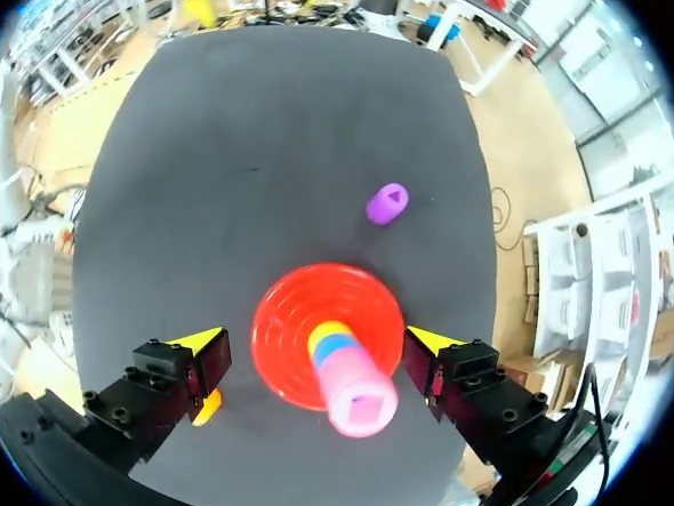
(1) What's the depth to point (133, 128)? Roughly is fine. Tell me briefly.
Solution: Approximately 258 millimeters.
(2) Do you think the pink cylinder at (359, 399) or point (224, 231) is closer to the camera? Tell me briefly.
Solution: The pink cylinder at (359, 399) is closer.
(3) depth check: point (256, 350) vs point (291, 106), which is farther
Tell me briefly.
Solution: It's point (291, 106).
